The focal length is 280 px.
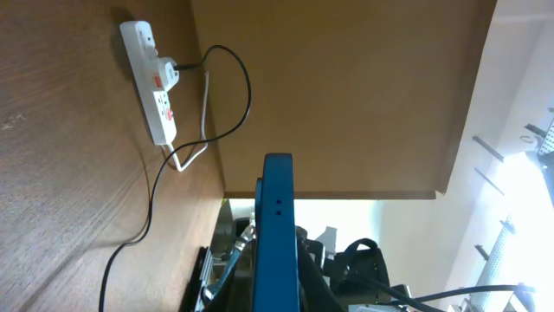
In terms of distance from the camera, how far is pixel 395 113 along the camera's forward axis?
2.849 ft

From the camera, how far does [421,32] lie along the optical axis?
0.75 meters

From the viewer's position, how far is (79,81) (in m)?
0.33

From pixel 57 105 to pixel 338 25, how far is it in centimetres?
68.2

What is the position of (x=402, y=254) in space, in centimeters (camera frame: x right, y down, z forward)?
(149.6, 116.4, 333.4)

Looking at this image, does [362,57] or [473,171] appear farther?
[473,171]

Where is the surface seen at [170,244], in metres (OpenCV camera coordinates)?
(-0.213, 0.174, 0.554)

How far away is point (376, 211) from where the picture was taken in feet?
10.11

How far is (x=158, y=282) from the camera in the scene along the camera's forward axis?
0.50m

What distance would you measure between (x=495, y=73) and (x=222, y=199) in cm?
252.3

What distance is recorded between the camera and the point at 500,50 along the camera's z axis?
2.22 metres

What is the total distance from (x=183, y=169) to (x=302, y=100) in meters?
0.42

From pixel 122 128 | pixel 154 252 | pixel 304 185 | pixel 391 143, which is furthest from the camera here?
pixel 304 185

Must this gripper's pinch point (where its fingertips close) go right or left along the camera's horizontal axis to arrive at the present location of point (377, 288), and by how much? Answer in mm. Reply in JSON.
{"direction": "right", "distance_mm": 101}

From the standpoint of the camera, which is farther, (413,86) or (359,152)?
(359,152)

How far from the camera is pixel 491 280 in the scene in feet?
8.59

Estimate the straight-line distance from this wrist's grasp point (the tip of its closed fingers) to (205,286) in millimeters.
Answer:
650

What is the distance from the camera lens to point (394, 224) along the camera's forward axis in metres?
3.15

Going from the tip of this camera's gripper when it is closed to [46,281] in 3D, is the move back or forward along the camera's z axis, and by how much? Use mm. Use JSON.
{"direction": "forward", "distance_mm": 178}

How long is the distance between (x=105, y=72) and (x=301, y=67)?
556mm

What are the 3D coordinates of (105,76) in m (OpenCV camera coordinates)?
(-0.235, -0.109, 0.380)

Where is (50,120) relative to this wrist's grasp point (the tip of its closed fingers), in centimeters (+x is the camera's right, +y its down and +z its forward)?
(-23.5, -7.2, 19.3)

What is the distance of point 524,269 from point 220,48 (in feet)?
9.22

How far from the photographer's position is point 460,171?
2.76 meters

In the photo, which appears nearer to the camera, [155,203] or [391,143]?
[155,203]

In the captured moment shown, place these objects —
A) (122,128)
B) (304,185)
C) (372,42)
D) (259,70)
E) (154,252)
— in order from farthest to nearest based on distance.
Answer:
(304,185)
(259,70)
(372,42)
(154,252)
(122,128)

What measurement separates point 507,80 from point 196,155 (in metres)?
2.73
